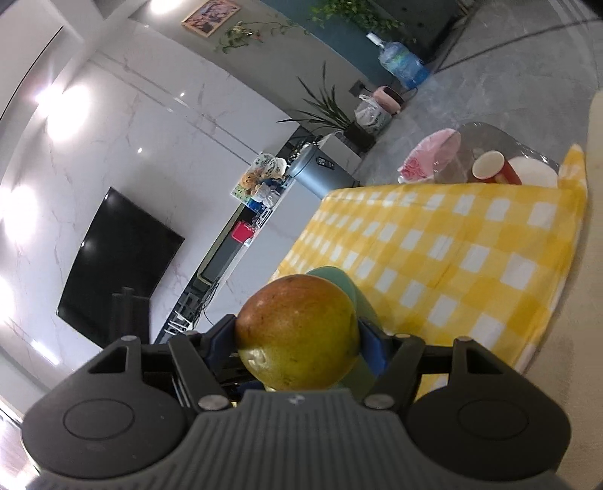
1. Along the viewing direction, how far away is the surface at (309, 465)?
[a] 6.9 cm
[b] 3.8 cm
[b]
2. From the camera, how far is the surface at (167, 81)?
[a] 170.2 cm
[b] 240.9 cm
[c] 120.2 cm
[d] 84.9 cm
[a]
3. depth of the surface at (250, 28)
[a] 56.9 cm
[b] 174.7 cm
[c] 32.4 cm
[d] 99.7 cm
[b]
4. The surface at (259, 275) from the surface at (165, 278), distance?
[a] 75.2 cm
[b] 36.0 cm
[a]
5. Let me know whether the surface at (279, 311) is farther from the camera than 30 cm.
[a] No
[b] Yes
[a]
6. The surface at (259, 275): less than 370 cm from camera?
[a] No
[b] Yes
[b]
